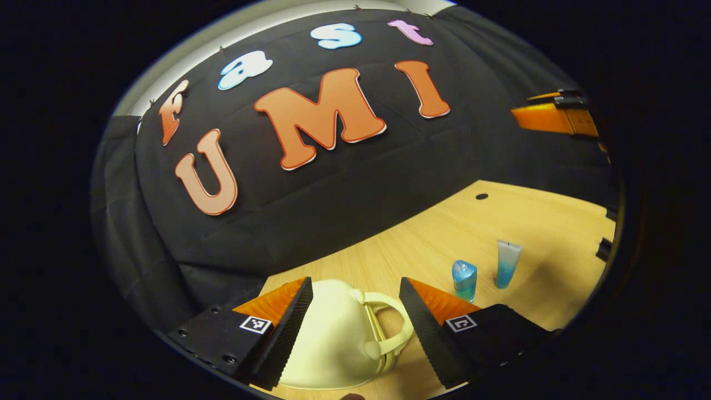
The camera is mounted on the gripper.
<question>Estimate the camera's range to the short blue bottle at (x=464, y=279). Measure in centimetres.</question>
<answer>20.2 centimetres</answer>
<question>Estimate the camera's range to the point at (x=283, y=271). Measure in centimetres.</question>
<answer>70.6 centimetres</answer>
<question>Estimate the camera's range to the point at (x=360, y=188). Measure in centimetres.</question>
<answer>64.6 centimetres</answer>
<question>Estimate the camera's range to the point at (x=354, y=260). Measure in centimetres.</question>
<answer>55.8 centimetres</answer>
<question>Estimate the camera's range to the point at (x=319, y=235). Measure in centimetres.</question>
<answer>67.9 centimetres</answer>
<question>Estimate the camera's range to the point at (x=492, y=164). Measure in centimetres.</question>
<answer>70.5 centimetres</answer>
